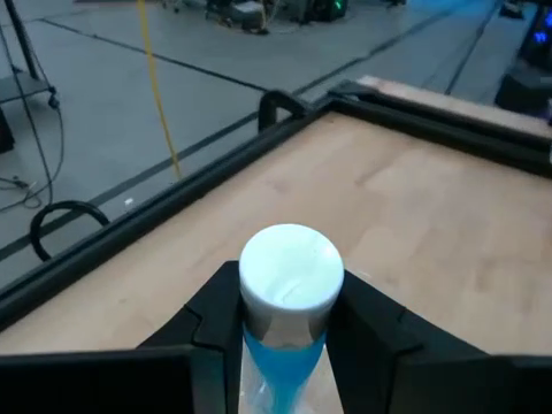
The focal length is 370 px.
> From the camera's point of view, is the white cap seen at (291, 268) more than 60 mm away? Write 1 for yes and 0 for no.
1
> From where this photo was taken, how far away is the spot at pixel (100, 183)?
1765 mm
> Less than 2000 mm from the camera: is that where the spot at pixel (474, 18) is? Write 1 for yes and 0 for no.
0
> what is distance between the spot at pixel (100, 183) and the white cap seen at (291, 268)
1896 mm
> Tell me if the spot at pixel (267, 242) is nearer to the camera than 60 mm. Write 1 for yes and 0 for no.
0
